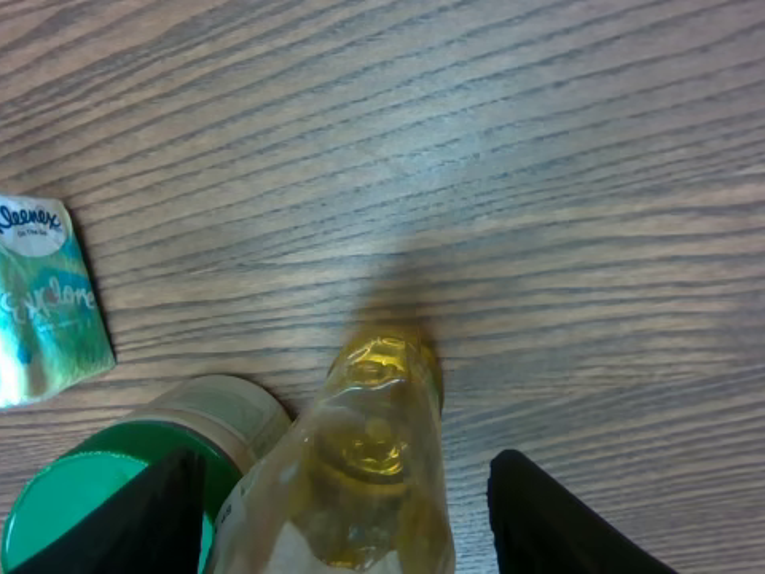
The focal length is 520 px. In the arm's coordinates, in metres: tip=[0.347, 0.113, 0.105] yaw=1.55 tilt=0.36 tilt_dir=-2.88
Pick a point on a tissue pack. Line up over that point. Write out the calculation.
Tissue pack: at (11, 295)
Spot straight below the gripper: (391, 348)
Gap right in the picture ~ -0.131 m
Gap up in the picture ~ 0.023 m
Picture right, in the arm's axes = (cos(yaw), sin(yaw)) = (cos(1.55), sin(1.55)) = (0.021, 1.000)
Picture up, in the arm's axes = (-sin(yaw), cos(yaw)) = (-1.000, 0.021)
Move = gap right * picture right + gap up * picture up = -0.131 * (0.021, 1.000) + 0.023 * (-1.000, 0.021) = (-0.026, -0.131) m
New position = tip + move = (0.347, 0.113) + (-0.026, -0.131) = (0.321, -0.018) m
Length of the move = sqrt((-0.026)**2 + (-0.131)**2) = 0.134 m
Lined up before moving (within 0.02 m)? 0.134 >= 0.02, so no
